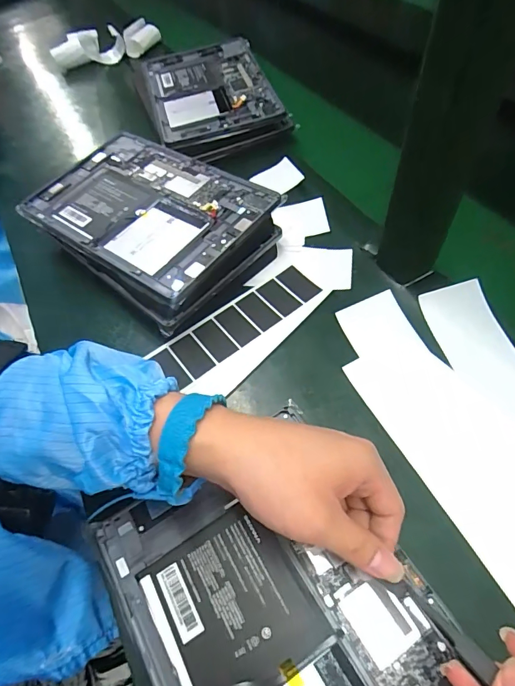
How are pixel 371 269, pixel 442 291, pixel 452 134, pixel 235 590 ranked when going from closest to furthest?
pixel 235 590
pixel 452 134
pixel 442 291
pixel 371 269

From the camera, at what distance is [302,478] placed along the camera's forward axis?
221mm

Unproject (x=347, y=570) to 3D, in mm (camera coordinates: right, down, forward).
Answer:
(58, 146, 265)

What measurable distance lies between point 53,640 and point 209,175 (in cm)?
43.5

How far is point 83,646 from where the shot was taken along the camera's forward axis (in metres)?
0.265

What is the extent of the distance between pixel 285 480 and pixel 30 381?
165mm

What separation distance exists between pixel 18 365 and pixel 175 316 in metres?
0.154

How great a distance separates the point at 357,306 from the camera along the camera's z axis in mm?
396

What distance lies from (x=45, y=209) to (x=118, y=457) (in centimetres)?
36.5

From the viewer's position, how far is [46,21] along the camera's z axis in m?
1.108

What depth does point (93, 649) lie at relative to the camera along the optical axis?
0.890ft

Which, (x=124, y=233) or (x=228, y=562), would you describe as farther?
(x=124, y=233)

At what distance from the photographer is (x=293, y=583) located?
10.40 inches

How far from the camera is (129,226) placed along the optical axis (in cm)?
43.5

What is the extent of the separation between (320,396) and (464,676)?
207mm

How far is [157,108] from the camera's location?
606 millimetres

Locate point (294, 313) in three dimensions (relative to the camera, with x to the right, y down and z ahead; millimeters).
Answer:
(37, -30, 413)

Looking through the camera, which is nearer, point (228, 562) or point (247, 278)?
point (228, 562)

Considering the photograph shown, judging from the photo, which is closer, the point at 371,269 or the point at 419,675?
the point at 419,675

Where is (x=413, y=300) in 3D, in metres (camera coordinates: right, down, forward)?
(0.151, -0.041, 0.401)

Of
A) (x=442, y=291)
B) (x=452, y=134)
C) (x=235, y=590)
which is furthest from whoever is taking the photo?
(x=442, y=291)

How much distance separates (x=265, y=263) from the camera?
45.0cm
